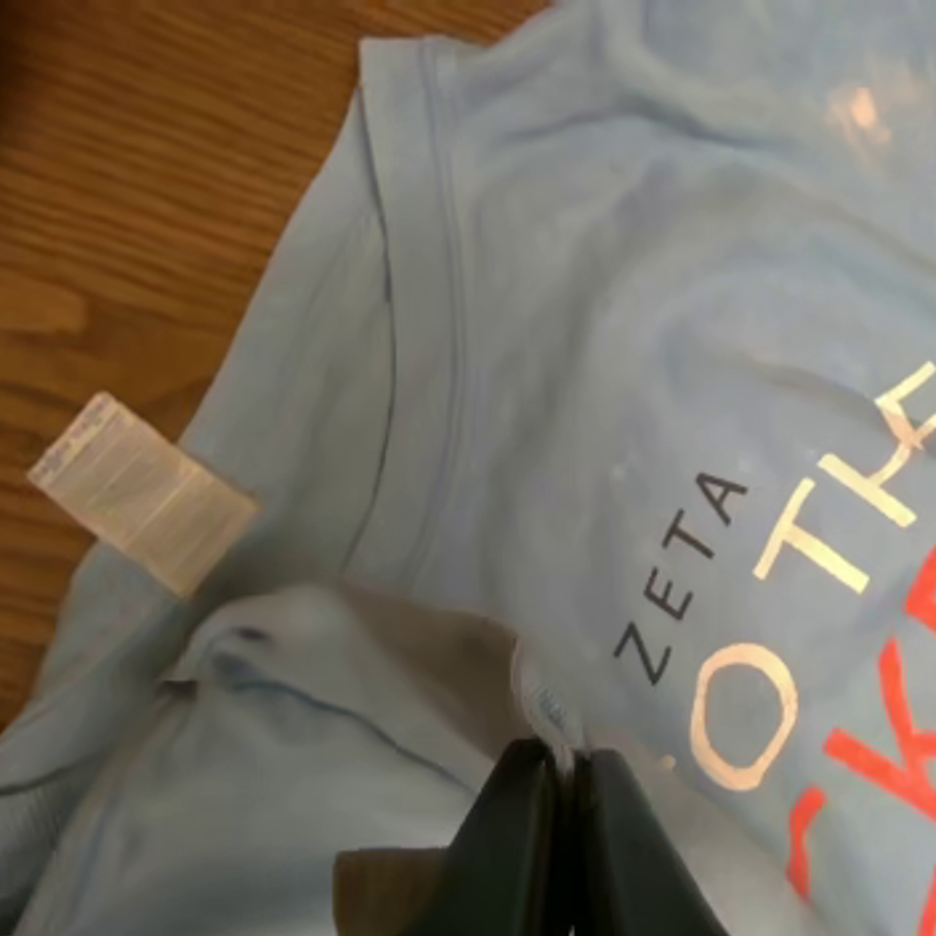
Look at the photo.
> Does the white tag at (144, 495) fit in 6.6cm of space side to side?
Yes.
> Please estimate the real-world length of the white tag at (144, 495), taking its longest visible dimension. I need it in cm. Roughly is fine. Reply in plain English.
That's around 5cm.
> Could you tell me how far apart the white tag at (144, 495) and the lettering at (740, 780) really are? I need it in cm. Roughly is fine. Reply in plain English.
17cm
